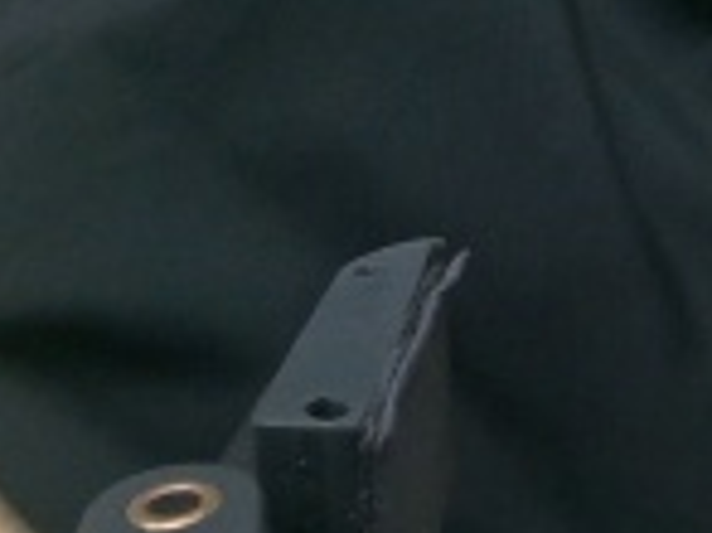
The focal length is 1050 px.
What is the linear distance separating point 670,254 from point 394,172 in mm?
57

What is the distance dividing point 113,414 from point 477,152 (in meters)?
0.085

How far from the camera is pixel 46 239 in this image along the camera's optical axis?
22.9cm

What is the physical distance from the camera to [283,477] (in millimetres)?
74

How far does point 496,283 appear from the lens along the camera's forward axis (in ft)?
0.630

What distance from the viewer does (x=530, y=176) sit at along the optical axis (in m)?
0.200

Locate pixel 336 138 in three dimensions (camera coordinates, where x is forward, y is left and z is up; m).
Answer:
(0.217, 0.003, 0.026)

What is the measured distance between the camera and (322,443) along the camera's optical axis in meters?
0.072

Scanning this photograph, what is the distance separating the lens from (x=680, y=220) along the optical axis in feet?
0.627

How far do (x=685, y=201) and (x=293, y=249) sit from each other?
0.076 m

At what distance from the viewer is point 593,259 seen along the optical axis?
0.616ft

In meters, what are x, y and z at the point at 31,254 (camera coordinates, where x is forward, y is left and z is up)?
(0.228, 0.064, 0.002)

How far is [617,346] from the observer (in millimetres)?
179

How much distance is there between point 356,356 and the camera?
0.264 feet

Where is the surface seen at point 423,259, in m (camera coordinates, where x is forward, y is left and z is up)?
(0.096, -0.007, 0.001)

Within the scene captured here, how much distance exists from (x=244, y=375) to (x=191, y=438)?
14 millimetres

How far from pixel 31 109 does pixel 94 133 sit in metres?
0.017
